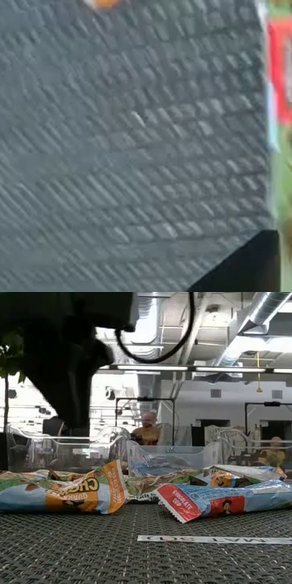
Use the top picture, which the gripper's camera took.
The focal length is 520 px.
Prompt: I'm checking: point (x=200, y=0) further than 90 mm from the camera? Answer yes or no.
Response: yes

Prompt: How far away from the viewer does point (x=107, y=184) sit? Give it in mm. A rough figure will do.
Response: 216 mm

Prompt: Where along the depth axis is point (x=166, y=8), counting from the camera? Give it in mm. A rough figure will do.
Response: 193 mm

